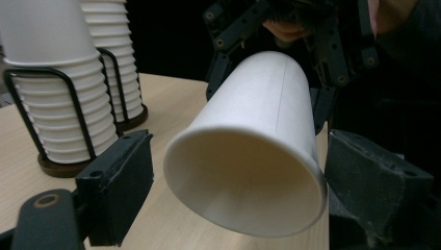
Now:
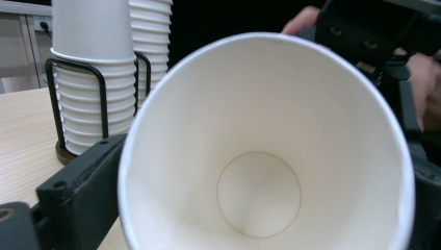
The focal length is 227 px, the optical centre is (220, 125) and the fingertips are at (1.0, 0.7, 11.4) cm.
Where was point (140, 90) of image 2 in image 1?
[112, 86]
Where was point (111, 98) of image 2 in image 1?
[83, 99]
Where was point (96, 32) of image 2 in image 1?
[50, 33]
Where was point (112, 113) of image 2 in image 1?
[88, 114]
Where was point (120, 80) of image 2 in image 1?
[88, 79]
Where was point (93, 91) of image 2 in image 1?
[62, 95]
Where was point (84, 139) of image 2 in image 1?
[66, 145]
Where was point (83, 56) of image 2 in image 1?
[43, 60]
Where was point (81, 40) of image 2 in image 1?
[36, 43]
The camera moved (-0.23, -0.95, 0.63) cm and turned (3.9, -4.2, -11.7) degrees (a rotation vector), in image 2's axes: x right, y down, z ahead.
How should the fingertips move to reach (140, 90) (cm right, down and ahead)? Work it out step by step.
Match in image 1: (112, 86)
Lens distortion: small
Without the rotation = (112, 86) rotated by (-3.9, 4.2, 11.7) degrees = (141, 84)
Disparity in y = 84 − 90 = -6 px, too small to triangulate
Depth ≈ 33.9 cm
Right of the camera = (x − centre x) × depth ÷ focal length = (140 − 220) × 33.9 ÷ 227 = -11.9 cm
Down from the camera = (y − centre y) × depth ÷ focal length = (90 − 125) × 33.9 ÷ 227 = -5.2 cm
From the fingertips = (right, down, depth) − fingertips = (-11.9, -5.2, 33.9) − (1.0, 0.7, 11.4) = (-12.9, -5.9, 22.5) cm
Between the fingers? no
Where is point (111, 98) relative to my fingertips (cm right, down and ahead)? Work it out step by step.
Match in image 1: (83, 99)
Lens distortion: small
Without the rotation = (83, 99) rotated by (-3.9, 4.2, 11.7) degrees = (112, 91)
Disparity in y = 91 − 98 = -7 px, too small to triangulate
Depth ≈ 25.6 cm
Right of the camera = (x − centre x) × depth ÷ focal length = (111 − 220) × 25.6 ÷ 227 = -12.3 cm
Down from the camera = (y − centre y) × depth ÷ focal length = (98 − 125) × 25.6 ÷ 227 = -3.0 cm
From the fingertips = (right, down, depth) − fingertips = (-12.3, -3.0, 25.6) − (1.0, 0.7, 11.4) = (-13.3, -3.7, 14.2) cm
Between the fingers? no
